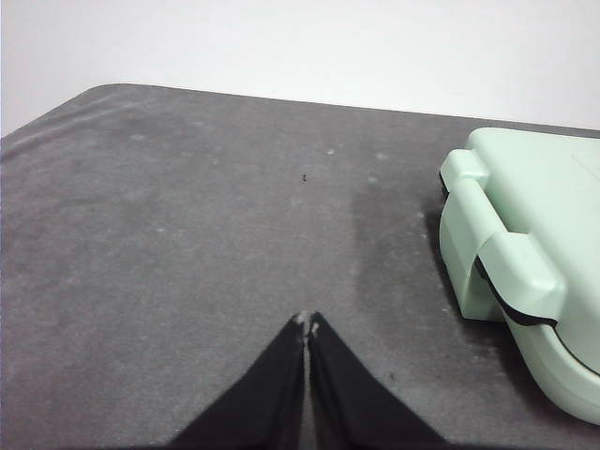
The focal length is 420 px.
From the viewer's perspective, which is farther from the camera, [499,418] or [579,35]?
[579,35]

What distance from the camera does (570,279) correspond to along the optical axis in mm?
211

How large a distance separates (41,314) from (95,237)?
0.087 metres

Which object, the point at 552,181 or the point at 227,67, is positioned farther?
the point at 227,67

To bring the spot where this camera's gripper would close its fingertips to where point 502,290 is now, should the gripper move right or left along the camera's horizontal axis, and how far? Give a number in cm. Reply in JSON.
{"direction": "right", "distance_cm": 10.4}

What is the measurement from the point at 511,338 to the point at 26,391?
0.961ft

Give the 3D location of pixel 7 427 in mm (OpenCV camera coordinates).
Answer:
(-148, 100, 209)

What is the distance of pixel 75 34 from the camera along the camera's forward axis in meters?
0.667

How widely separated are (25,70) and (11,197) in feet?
1.445

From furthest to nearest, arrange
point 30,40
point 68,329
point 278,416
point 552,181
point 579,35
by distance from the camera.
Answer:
1. point 30,40
2. point 579,35
3. point 552,181
4. point 68,329
5. point 278,416

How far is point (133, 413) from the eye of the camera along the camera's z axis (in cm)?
22.1

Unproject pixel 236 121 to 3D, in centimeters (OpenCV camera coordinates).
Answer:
(-9.8, -14.6, 59.7)

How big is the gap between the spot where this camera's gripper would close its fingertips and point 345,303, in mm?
184

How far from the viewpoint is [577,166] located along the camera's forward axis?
1.050ft

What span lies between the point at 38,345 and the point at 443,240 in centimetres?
28.7

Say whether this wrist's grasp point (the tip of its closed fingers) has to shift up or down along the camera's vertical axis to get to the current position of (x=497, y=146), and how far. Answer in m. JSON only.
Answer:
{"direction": "up", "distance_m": 0.093}

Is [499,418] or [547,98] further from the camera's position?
[547,98]

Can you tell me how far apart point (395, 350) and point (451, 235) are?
10.1cm

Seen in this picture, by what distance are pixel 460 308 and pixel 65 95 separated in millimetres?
721

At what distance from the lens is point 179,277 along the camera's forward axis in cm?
31.2

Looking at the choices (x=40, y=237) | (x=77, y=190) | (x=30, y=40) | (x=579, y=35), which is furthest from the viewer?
(x=30, y=40)

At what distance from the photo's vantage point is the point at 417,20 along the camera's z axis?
0.629 m

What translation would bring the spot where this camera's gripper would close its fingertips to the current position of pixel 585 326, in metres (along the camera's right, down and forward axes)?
(0.127, 0.017, 0.074)

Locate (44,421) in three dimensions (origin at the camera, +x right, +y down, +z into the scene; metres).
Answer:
(-0.131, 0.098, 0.213)

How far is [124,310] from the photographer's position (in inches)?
11.06

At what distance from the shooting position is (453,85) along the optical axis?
2.218 feet

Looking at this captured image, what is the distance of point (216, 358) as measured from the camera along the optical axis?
25.5 cm
